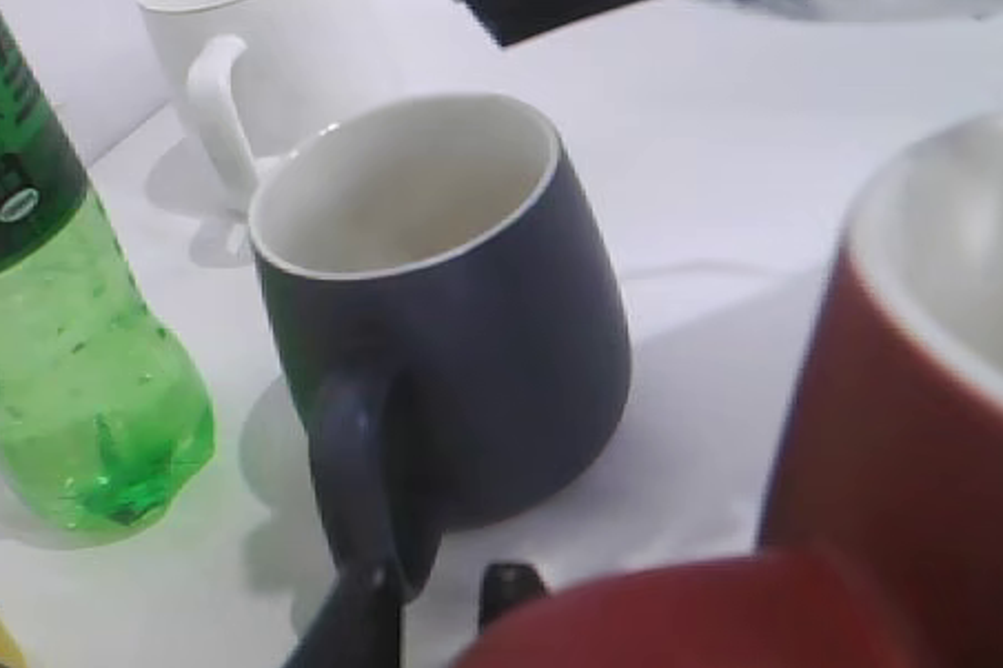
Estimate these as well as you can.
Is the dark grey mug seen at x=444, y=307 down or up from the white mug seen at x=262, y=25, going by the image? down
In terms of the image's left and right, which way does the white mug seen at x=262, y=25 go to reach the dark grey mug seen at x=444, y=307? right
if the fingers only open to 10 cm, is the dark grey mug seen at x=444, y=307 too wide for them? No
compared to the dark grey mug seen at x=444, y=307, is the white mug seen at x=262, y=25 farther from or closer to the camera? farther
